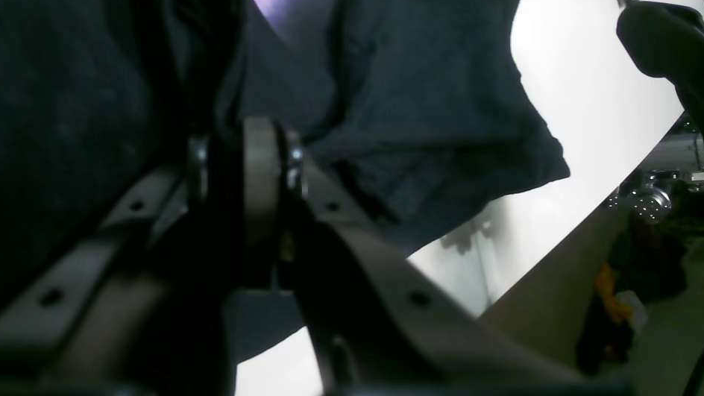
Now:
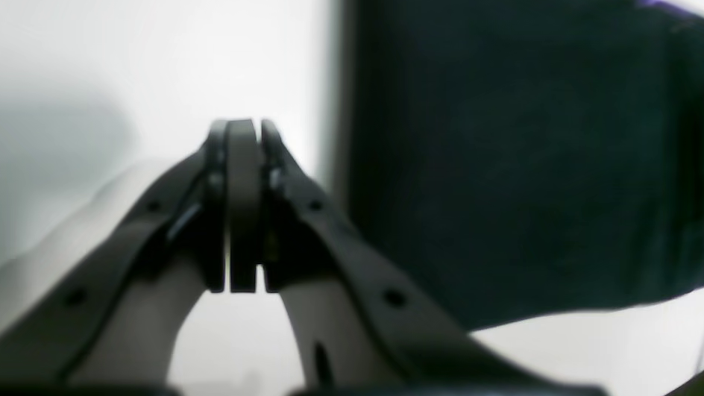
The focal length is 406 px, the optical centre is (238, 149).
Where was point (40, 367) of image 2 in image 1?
on the gripper
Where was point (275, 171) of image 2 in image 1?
on the gripper
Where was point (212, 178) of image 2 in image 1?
on the gripper
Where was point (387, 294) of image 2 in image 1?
on the gripper
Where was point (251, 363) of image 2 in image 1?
out of view
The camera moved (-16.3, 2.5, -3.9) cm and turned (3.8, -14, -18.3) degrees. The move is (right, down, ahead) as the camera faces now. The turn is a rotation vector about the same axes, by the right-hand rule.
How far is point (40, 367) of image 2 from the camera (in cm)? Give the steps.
Same point in image 1: it moves with the camera, so can't triangulate
Estimated depth ≈ 5.1 cm
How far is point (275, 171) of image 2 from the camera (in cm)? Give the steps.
Same point in image 1: it moves with the camera, so can't triangulate
Estimated depth ≈ 9.9 cm
